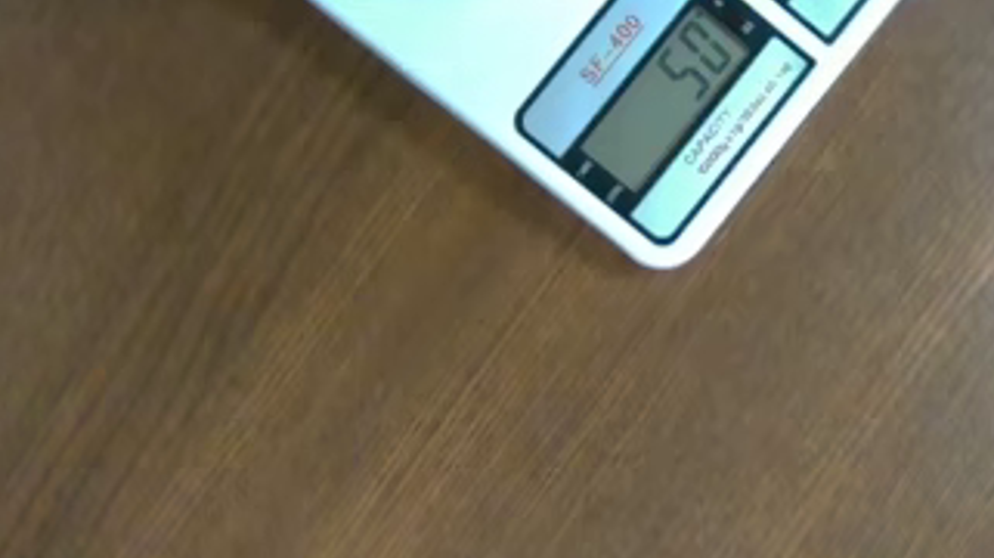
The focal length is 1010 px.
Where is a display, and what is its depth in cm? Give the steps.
Location: (701, 57)
Endpoints: (608, 172), (724, 27)
Span in the image = √((724 - 608)² + (172 - 27)²) = 186 px
Actual span ≈ 5.2 cm
Distance = focal length × actual span / span in the image = 1010 × 5.2 / 186 = 28.2 cm
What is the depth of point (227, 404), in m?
0.299
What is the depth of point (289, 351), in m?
0.299
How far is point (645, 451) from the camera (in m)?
0.293
